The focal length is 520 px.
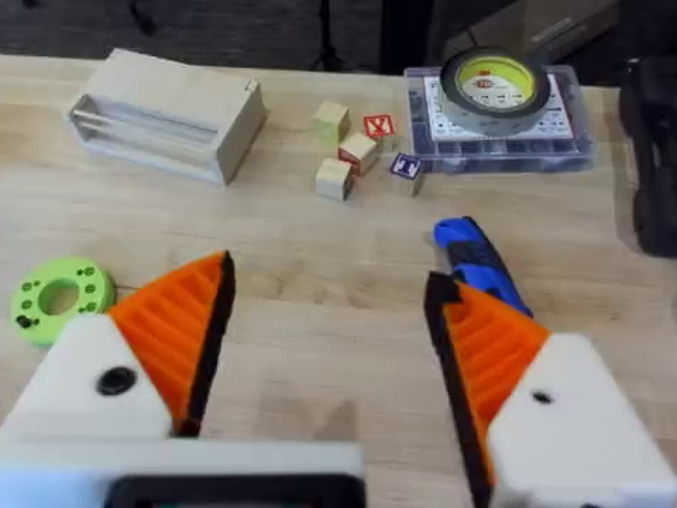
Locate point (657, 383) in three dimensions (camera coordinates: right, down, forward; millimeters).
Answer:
(273, 111, 451)

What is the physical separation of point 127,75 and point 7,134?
0.17 metres

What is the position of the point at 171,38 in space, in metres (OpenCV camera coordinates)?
(-0.669, -0.862, 2.035)

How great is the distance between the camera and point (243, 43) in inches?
79.42

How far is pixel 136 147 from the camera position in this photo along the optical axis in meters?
0.57

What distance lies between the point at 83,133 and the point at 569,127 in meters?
0.53

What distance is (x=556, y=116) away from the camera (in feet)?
1.82

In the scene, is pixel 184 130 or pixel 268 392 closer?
pixel 268 392

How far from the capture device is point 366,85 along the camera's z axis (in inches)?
24.83

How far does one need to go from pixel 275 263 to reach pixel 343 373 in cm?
12.8

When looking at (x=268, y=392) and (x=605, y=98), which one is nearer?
(x=268, y=392)

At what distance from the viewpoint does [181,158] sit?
1.849 feet

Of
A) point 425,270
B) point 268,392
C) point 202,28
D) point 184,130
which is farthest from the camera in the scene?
point 202,28

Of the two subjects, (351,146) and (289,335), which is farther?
(351,146)

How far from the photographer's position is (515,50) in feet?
5.88

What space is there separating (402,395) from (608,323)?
7.94 inches

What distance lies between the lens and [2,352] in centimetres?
46.4

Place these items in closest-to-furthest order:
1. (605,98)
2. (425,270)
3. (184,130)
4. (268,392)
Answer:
(268,392) → (425,270) → (184,130) → (605,98)

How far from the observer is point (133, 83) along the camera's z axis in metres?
0.56

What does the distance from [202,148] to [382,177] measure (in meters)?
0.19

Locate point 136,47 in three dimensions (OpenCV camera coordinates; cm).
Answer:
(-80.1, -81.9, 200.9)

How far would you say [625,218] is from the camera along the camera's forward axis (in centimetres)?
53.3

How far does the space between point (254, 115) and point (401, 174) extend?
0.18m
